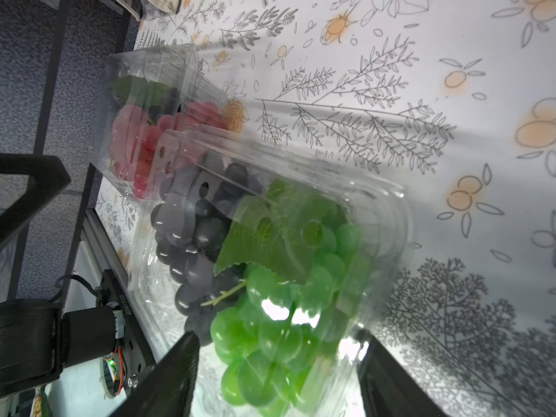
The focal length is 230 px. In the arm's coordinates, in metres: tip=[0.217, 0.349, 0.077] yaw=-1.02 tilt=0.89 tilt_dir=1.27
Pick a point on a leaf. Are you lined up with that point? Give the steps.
Leaf: pixel (489, 209)
Where the gripper would land if lowered straight down: (341, 312)
Offset right in the image ≈ 0.073 m
Offset up in the image ≈ 0.054 m
Image right, in the arm's axes = (cos(yaw), sin(yaw)) = (cos(-1.02), sin(-1.02)) = (0.523, -0.852)
Image up, in the arm's axes = (-sin(yaw), cos(yaw)) = (0.852, 0.523)
Move = offset right × image right + offset up × image up = 0.073 × (0.523, -0.852) + 0.054 × (0.852, 0.523) = (0.084, -0.034) m
New position = tip + move = (0.217, 0.349) + (0.084, -0.034) = (0.301, 0.315) m
Length of the move = √(0.084² + (-0.034)²) = 0.091 m
Lined up (within 0.02 m)? 0.091 ≥ 0.02, so no
